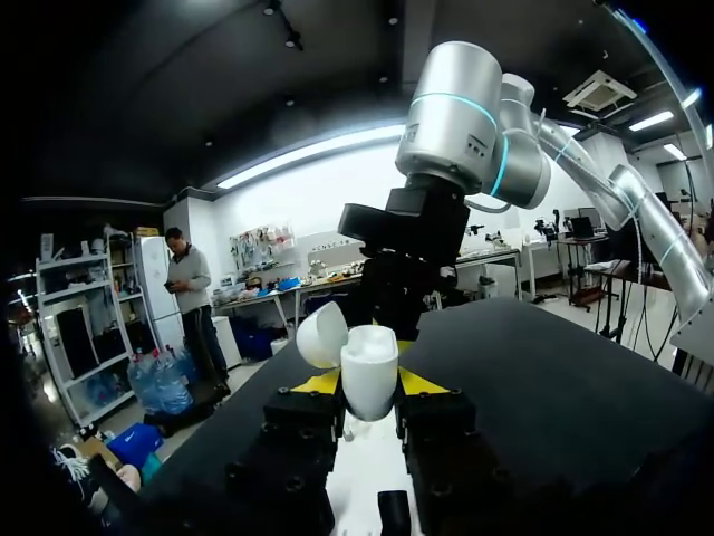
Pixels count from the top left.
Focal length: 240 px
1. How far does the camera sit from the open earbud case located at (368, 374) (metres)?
0.09 m.
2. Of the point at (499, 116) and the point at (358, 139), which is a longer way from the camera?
The point at (358, 139).
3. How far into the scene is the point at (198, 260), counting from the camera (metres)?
1.72 m.
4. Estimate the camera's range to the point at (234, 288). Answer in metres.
2.98 m.
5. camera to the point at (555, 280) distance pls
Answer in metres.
3.01 m.
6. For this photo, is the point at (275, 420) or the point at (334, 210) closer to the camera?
The point at (275, 420).
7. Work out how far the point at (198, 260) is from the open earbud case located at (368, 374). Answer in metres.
2.30 m.
